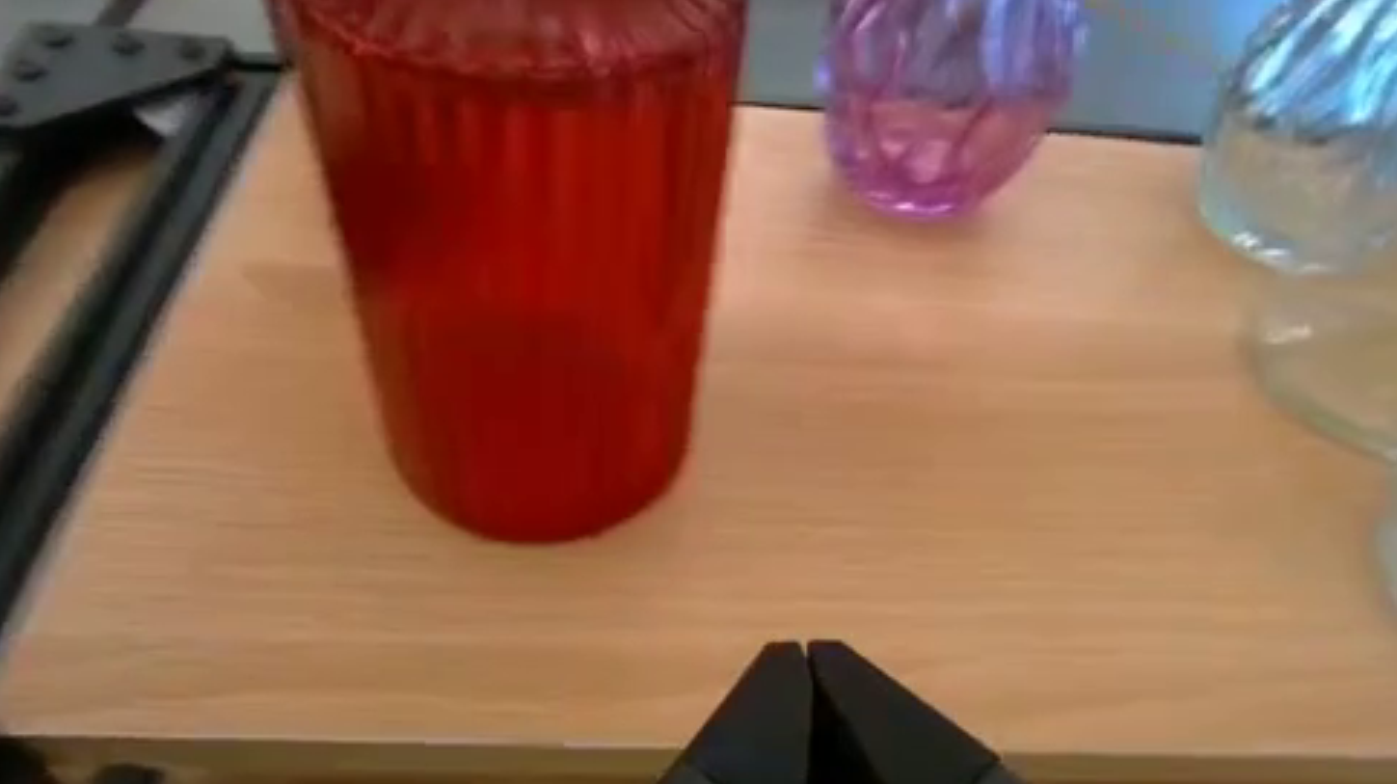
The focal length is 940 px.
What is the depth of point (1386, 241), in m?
0.24
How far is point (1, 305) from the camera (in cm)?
24.9
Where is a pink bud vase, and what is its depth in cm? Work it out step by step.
Position in the image: (950, 56)
Endpoints: (828, 101), (1062, 101)
Span in the image = 1062 - 828 = 234 px
True span: about 5.5 cm
Distance = focal length * true span / span in the image = 940 * 5.5 / 234 = 22.1 cm
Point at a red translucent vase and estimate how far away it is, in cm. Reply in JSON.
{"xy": [519, 105], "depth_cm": 11.0}
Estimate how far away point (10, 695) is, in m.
0.14
